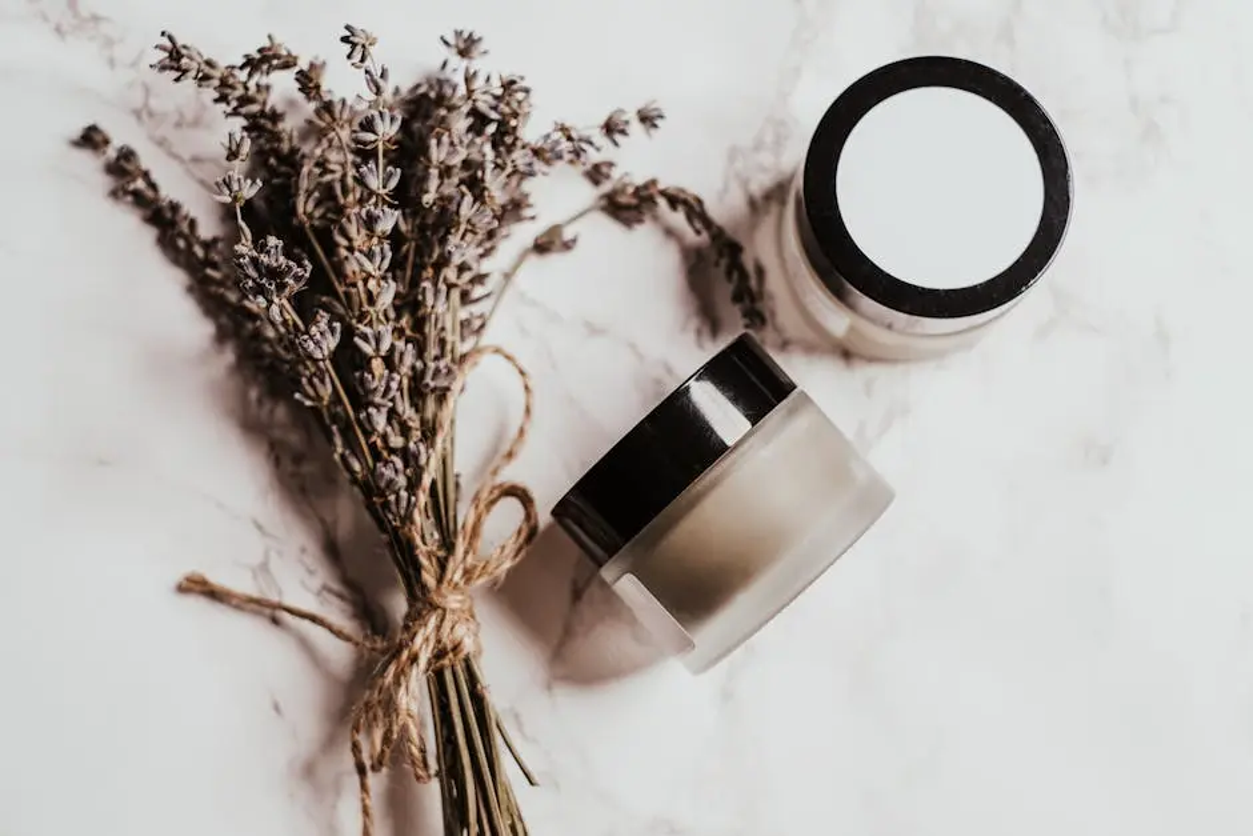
What is the depth value of the black jar lid seen at (x=877, y=280) in inches? Use a full sentence. The black jar lid seen at (x=877, y=280) has a depth from the camera of 15.7 inches.
Guess how far the white circular lid insert seen at (x=940, y=188) is from the lens. (in inches) Use a full sentence. Measured from the camera, the white circular lid insert seen at (x=940, y=188) is 15.9 inches away.
Need depth of the point at (x=515, y=311) from the camera. (in inches) Use a full sentence. The point at (x=515, y=311) lies at roughly 17.0 inches from the camera.
Report the point-to-point distance between the white circular lid insert seen at (x=940, y=188) and the black jar lid seen at (x=877, y=280). (in inches) Use a full sentence. In the real scene, the white circular lid insert seen at (x=940, y=188) and the black jar lid seen at (x=877, y=280) are separated by 1.0 inches, point to point.
What distance separates the point at (x=848, y=520) from the point at (x=728, y=575) in inches? Use a full sentence. The real-world distance between the point at (x=848, y=520) and the point at (x=728, y=575) is approximately 1.2 inches.
Along the viewing direction, how far away is the point at (x=848, y=520) in inches? Use a full sentence. The distance from the camera to the point at (x=848, y=520) comes out to 15.8 inches.
What's the camera depth reading for the point at (x=224, y=567) in inches? Use a full sentence. Along the camera's viewing axis, the point at (x=224, y=567) is 16.6 inches out.
Estimate depth: the point at (x=728, y=575). (in inches) Use a full sentence. Looking through the camera, the point at (x=728, y=575) is about 15.2 inches away.
